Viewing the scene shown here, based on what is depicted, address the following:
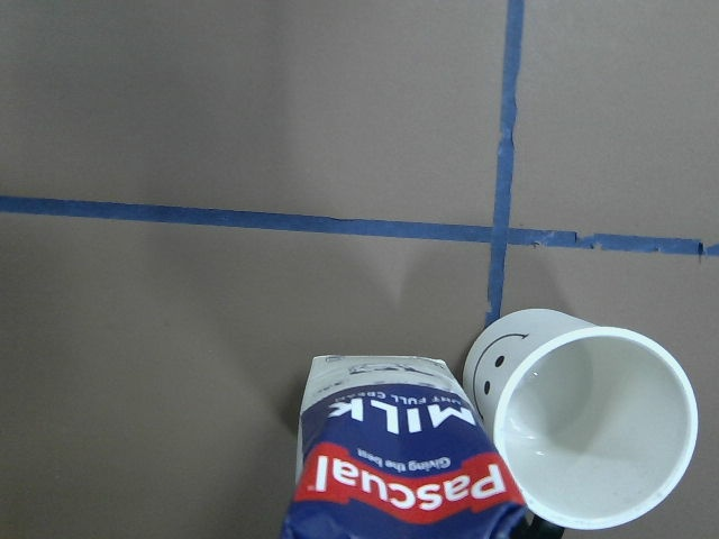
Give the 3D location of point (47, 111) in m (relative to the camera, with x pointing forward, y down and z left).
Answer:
(0.295, -0.091, 0.177)

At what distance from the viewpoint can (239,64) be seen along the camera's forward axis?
29.5 cm

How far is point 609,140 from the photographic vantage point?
11.90 inches

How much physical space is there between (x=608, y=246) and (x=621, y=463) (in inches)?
4.76

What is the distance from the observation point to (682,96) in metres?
0.301

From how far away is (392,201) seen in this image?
302 millimetres

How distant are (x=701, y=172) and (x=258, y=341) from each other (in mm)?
277

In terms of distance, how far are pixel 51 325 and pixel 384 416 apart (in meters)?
0.215

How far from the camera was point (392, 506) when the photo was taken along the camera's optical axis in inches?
6.43

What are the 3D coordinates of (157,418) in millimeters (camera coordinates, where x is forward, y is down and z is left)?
(307, 86, 119)

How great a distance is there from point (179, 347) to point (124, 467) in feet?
0.261

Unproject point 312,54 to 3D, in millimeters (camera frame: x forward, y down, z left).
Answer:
(296, -123, 27)

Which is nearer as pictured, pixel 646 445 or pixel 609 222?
pixel 646 445

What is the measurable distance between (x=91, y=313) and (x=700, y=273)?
35.8 cm

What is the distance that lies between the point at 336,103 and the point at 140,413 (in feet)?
0.699

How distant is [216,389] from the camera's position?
30.6 cm

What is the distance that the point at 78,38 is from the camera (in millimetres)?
292

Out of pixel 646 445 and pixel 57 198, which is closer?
pixel 646 445

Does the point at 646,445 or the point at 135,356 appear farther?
the point at 135,356

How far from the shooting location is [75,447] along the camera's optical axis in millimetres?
307

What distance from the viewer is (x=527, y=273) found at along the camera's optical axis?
1.006ft
